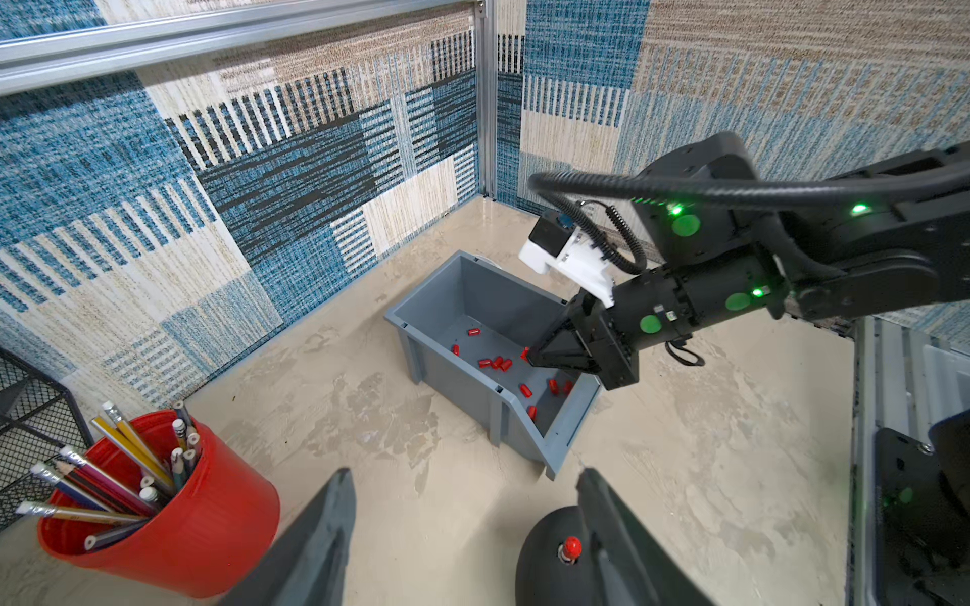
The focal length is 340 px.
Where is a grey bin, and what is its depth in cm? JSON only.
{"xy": [470, 295], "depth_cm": 53.5}
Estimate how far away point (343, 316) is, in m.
0.584
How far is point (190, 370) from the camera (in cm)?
49.8
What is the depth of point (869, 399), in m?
0.424
